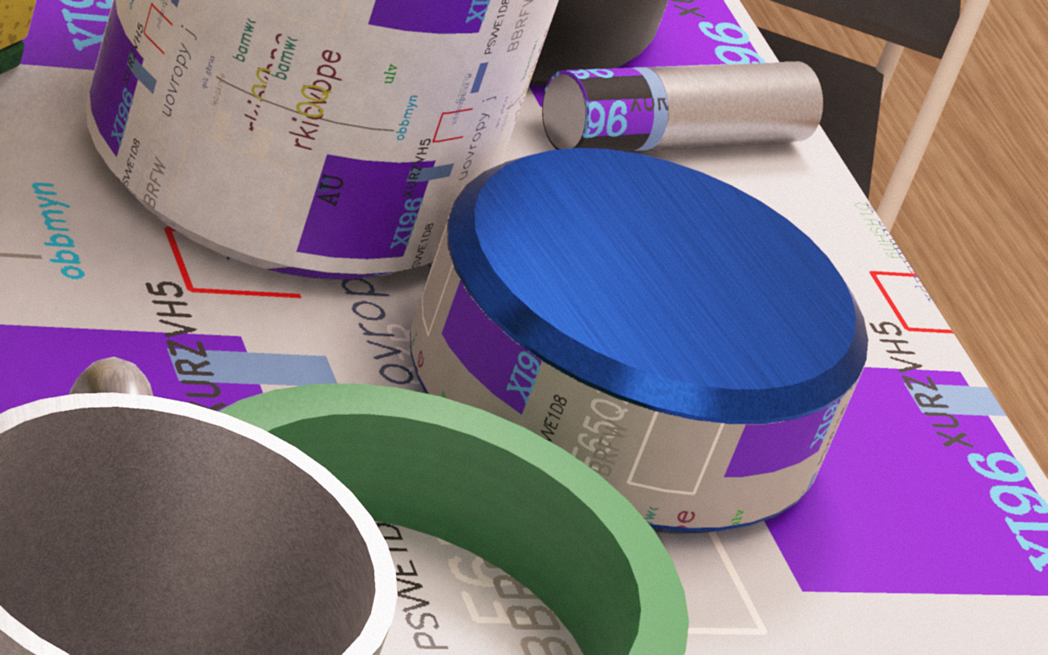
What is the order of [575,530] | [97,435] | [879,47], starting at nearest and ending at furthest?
[97,435]
[575,530]
[879,47]

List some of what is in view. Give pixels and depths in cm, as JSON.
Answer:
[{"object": "can", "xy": [644, 331], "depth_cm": 62.8}]

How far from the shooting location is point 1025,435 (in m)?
2.341

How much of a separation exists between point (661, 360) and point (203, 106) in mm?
103

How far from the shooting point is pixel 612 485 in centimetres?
62.7

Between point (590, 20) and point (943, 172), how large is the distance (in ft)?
6.181

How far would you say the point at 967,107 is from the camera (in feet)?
8.888

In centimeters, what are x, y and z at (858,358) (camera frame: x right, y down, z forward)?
(6.4, 0.6, 64.7)

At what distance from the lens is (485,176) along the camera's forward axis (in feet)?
2.163

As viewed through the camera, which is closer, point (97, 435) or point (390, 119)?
point (97, 435)

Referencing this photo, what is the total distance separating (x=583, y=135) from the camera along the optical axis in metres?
0.733

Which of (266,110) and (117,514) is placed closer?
(117,514)

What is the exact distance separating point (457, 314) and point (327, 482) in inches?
5.78

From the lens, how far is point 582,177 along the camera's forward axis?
667mm

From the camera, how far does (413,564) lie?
1.999ft

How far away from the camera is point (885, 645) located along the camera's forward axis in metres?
0.632

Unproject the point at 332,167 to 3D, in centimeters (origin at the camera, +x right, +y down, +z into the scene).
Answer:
(-3.7, -3.1, 65.1)

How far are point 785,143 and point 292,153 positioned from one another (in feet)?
0.537
